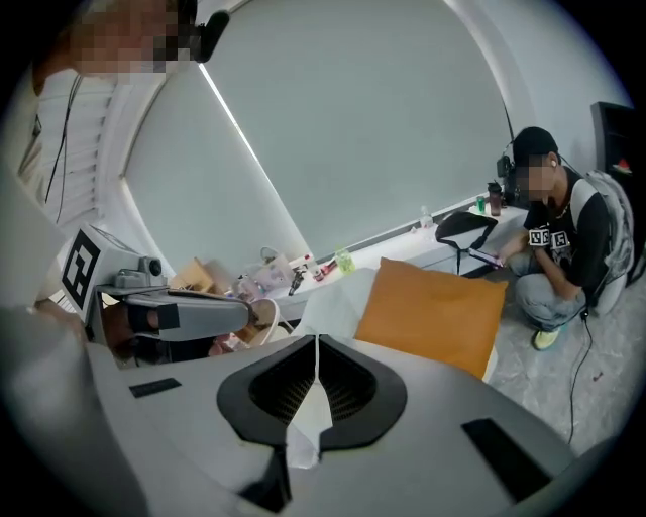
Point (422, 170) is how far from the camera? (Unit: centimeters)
68.9
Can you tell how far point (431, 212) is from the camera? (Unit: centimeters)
80.0
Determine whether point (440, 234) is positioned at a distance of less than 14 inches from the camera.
No.
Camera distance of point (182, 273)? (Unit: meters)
1.055
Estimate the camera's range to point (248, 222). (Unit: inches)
41.0
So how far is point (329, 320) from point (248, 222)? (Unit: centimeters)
88.9
